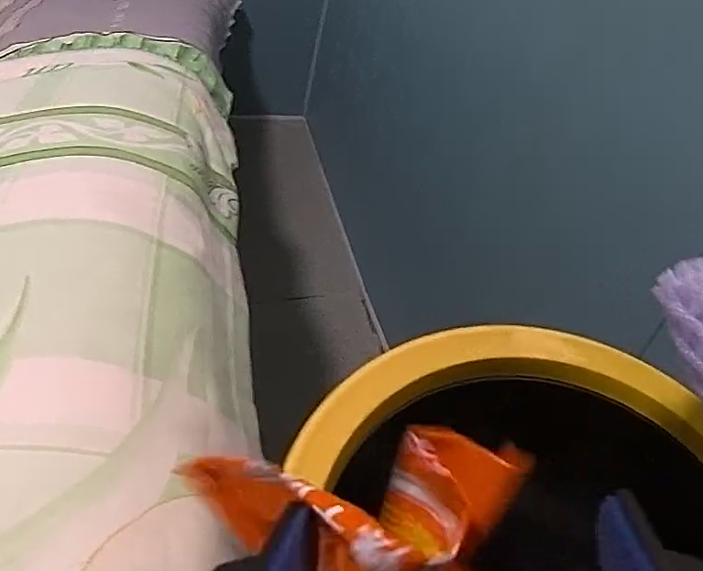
**From where this photo was taken, how far away is point 214,45 (mm)?**
Maybe 1051 millimetres.

**Need to know how much deeper point 448,159 is than point 2,455. [mm]**
The gap is 567 millimetres.

**Distance between point 633,235 and point 16,397 please
[mm]**
It comes to 455 millimetres.

**Tell me the distance from the viewpoint to point 336,359. [mm]**
The camera is 1005 millimetres from point 336,359.

